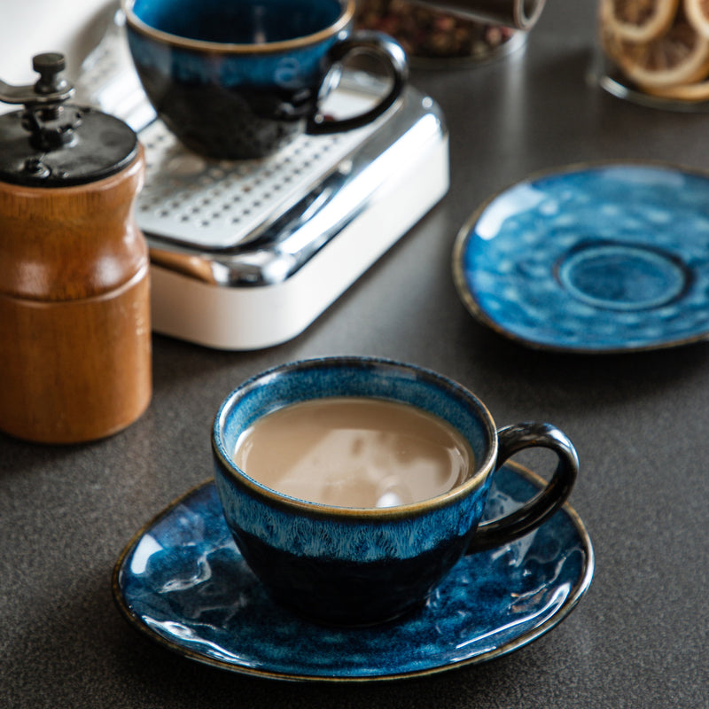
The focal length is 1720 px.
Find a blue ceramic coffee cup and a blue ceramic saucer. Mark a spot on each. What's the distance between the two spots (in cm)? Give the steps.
Blue ceramic coffee cup: pixel (371, 538), depth ≈ 51.0 cm
Blue ceramic saucer: pixel (280, 644), depth ≈ 54.2 cm
Gap in the image plane ≈ 4.7 cm
Depth gap = 54.2 - 51.0 = 3.2 cm
Distance = sqrt(gap in the image plane^2 + depth gap^2) = sqrt(4.7^2 + 3.2^2) = 5.7 cm
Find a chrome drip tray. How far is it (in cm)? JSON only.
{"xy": [283, 222], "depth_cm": 72.6}
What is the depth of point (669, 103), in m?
0.955
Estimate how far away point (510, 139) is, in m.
0.912
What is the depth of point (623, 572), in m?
0.598
